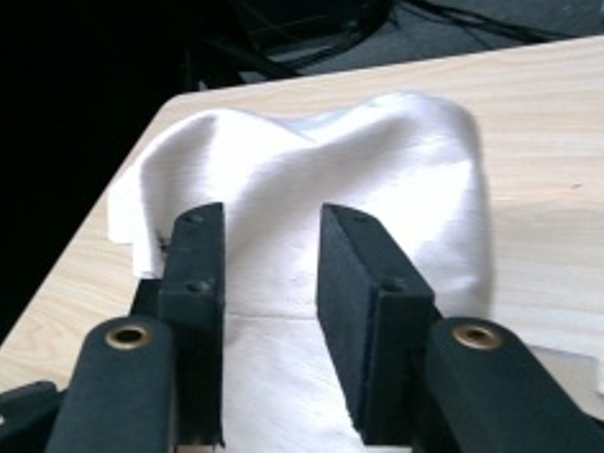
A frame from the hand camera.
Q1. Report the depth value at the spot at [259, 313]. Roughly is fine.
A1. 16 cm or so.

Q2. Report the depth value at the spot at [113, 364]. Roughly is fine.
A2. 7 cm or so.

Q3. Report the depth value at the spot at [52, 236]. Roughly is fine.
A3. 135 cm or so.

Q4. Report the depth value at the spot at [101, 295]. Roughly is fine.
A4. 53 cm or so.

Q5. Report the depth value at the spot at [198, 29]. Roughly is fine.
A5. 170 cm or so.

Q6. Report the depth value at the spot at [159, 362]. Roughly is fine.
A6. 7 cm or so.

